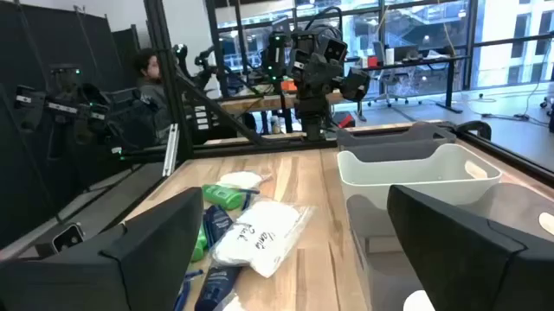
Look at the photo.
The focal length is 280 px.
<question>Say which is more distant from the camera: the spot at (300, 211) or the spot at (26, 62).</question>
<answer>spot at (26, 62)</answer>
<question>Say which is more distant from the camera: the spot at (137, 108) or the spot at (105, 251).</question>
<answer>spot at (137, 108)</answer>
<question>Say which is more distant from the camera: the spot at (256, 239) or the spot at (128, 264).</question>
<answer>spot at (256, 239)</answer>
